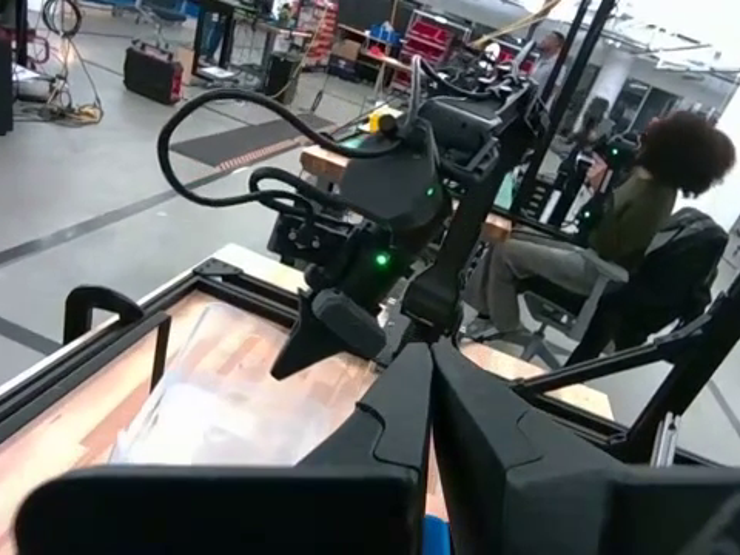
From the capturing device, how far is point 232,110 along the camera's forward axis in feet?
15.851

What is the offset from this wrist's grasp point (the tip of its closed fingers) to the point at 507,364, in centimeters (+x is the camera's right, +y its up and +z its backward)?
(22.7, -13.3, -75.5)

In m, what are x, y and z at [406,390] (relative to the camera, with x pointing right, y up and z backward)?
(0.006, -0.018, -0.080)

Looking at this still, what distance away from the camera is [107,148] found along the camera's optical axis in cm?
334.0

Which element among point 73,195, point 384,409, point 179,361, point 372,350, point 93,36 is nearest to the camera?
point 384,409

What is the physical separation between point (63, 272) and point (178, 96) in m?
2.920

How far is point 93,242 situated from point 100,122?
178.3 centimetres

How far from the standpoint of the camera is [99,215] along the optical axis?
102.70 inches

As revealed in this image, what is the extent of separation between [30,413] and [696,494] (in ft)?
2.041

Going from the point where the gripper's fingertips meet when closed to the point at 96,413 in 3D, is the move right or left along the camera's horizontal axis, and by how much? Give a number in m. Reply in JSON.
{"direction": "left", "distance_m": 0.310}

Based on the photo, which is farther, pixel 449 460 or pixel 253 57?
pixel 253 57

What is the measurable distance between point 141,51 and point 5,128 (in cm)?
166.1

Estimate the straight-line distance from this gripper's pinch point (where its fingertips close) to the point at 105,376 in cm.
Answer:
59.4

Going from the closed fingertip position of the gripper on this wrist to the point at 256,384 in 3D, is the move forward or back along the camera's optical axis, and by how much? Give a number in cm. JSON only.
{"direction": "forward", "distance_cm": 54.6}

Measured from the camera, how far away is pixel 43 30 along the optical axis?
3.948 metres

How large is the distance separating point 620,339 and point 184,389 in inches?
64.82

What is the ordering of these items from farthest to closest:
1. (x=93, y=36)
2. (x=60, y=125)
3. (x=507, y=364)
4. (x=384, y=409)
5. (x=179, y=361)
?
1. (x=93, y=36)
2. (x=60, y=125)
3. (x=507, y=364)
4. (x=179, y=361)
5. (x=384, y=409)

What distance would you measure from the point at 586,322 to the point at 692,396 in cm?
119.0

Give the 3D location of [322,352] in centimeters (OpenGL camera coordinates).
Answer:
(-3.9, -6.3, -42.6)

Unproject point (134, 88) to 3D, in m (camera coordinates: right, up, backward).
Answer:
(-2.078, 1.672, -4.499)

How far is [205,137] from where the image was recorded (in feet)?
12.961

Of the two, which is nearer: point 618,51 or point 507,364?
point 507,364

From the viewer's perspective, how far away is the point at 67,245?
2306 millimetres

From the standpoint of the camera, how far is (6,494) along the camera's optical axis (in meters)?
0.449

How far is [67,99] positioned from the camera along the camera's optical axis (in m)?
3.667

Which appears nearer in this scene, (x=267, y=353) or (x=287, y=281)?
(x=267, y=353)

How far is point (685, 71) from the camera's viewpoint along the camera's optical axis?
12.517ft
